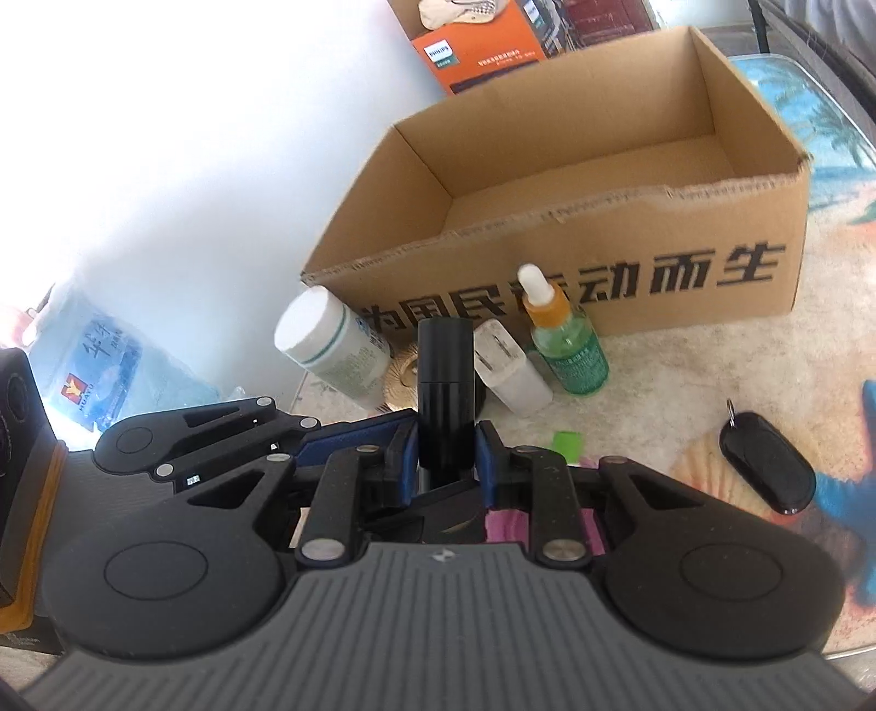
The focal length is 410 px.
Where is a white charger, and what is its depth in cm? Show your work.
Pixel: (512, 372)
Endpoints: (487, 385), (526, 355)
Size in pixels = sqrt((526 - 487)^2 + (385 - 355)^2) = 49 px
Physical size: about 2.7 cm
Distance = focal length * physical size / size in pixels = 410 * 2.7 / 49 = 22.6 cm
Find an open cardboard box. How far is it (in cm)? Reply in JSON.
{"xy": [602, 230], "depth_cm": 17.3}
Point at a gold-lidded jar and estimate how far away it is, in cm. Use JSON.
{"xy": [402, 378], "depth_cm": 26.7}
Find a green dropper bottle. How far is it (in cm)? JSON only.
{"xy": [569, 339], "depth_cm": 20.2}
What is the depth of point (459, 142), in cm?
38.4
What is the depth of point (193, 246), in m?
0.775
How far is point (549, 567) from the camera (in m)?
0.052
